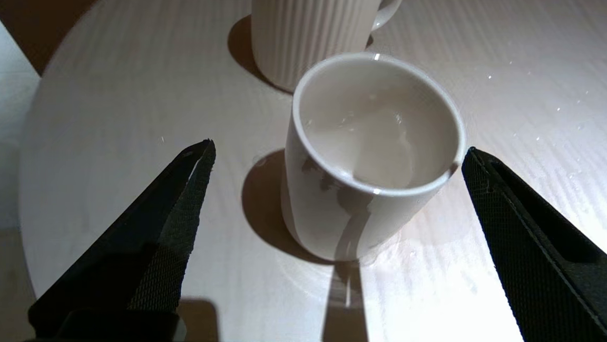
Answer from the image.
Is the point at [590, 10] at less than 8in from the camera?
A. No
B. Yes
A
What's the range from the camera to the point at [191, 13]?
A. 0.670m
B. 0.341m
B
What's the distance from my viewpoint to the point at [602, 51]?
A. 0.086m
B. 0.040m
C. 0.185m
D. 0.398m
D
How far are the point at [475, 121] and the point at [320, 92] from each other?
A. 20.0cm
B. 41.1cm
A
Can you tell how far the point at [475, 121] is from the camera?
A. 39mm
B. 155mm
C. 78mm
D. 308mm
D
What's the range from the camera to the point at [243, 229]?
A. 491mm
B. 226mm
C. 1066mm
B
